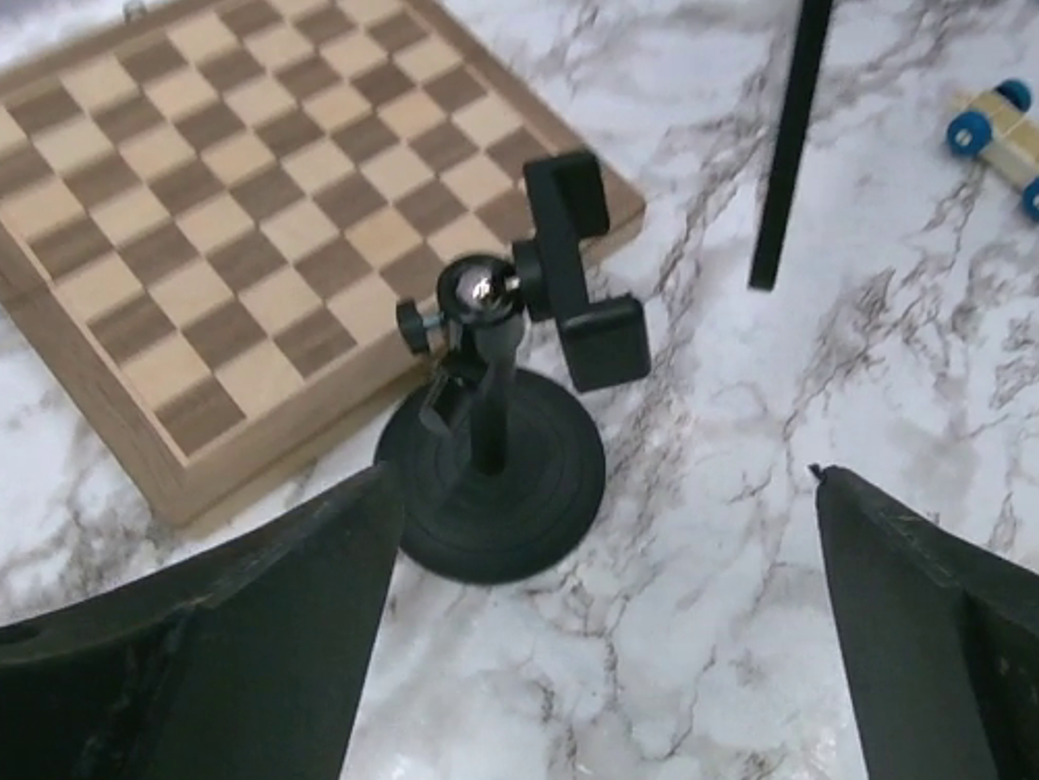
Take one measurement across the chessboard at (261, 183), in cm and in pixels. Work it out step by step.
Real size ≈ 29.1 cm
Edge pixels: (36, 351), (467, 31)
Size in pixels = √((467 - 36)² + (351 - 31)²) = 537 px
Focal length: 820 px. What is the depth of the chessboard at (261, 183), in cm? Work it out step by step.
Depth = focal length × real size / size in pixels = 820 × 29.1 / 537 = 44.4 cm
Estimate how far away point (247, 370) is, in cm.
38.6
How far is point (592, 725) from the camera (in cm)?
36.2
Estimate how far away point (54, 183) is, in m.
0.414
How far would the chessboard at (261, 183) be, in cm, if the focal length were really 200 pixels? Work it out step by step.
Depth = focal length × real size / size in pixels = 200 × 29.1 / 537 = 10.8 cm
